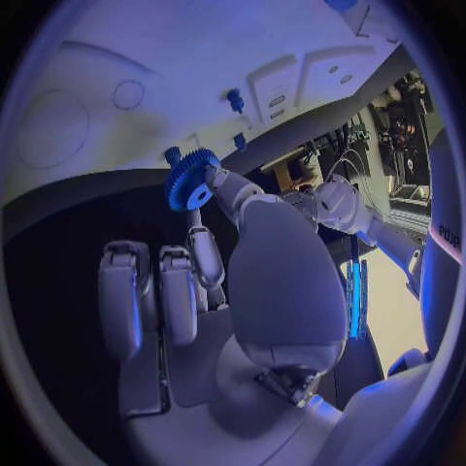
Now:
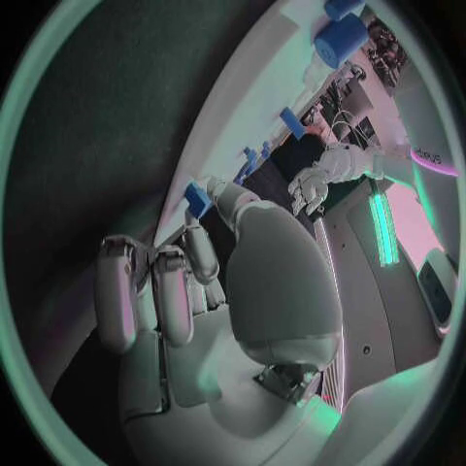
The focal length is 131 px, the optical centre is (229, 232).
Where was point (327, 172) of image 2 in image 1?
[324, 207]
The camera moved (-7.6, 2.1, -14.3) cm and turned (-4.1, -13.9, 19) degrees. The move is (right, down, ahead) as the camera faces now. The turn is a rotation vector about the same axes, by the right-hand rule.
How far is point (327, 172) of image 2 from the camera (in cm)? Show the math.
In image 1: (324, 207)
Lens distortion: too large to triangulate
Depth: about 33.0 cm
